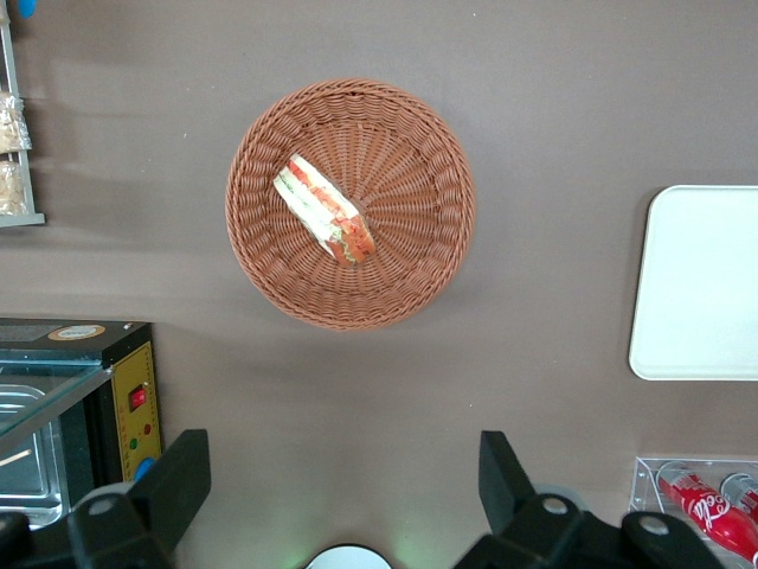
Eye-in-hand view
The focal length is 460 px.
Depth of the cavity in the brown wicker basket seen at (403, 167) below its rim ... 0.048 m
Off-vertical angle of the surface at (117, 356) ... 2 deg
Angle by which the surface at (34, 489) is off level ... 3 deg
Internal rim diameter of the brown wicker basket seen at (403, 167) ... 0.274 m
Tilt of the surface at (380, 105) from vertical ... 32 deg
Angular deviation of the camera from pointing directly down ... 12 deg
